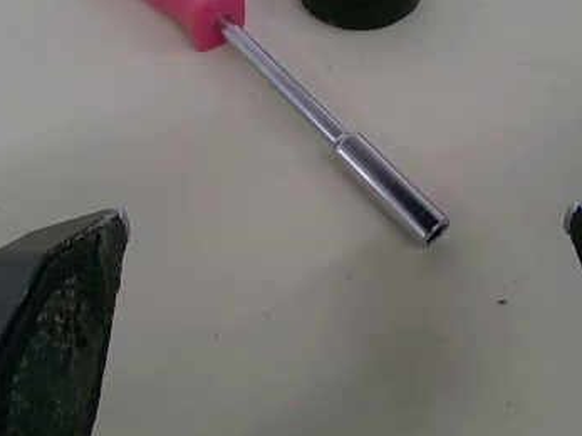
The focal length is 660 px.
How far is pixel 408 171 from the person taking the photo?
16.2 cm

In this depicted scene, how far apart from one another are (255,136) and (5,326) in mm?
109

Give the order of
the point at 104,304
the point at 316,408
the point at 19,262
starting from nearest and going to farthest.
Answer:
the point at 19,262
the point at 104,304
the point at 316,408

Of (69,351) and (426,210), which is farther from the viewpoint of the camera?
(426,210)

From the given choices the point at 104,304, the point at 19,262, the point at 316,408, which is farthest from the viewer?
the point at 316,408

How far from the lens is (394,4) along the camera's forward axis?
0.190m

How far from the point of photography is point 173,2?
185mm

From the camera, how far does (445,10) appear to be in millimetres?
199

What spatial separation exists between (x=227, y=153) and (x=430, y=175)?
1.96 inches

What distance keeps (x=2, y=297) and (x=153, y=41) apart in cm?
13.4

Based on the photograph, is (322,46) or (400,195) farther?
(322,46)

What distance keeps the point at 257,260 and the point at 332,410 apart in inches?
1.43

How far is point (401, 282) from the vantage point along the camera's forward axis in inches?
5.68

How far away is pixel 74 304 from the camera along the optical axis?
81mm

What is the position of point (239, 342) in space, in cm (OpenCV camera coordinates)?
(-1.0, 2.4, 13.4)

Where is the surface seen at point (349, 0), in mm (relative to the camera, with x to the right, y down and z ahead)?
(17, -63, 187)

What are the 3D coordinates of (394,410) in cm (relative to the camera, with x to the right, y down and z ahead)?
(1.9, 3.5, 12.7)

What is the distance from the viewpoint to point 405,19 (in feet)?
0.645

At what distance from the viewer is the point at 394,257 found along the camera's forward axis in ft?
0.486

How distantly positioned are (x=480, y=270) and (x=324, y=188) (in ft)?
0.131

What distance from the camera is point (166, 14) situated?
0.196m

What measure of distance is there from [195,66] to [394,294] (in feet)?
0.282
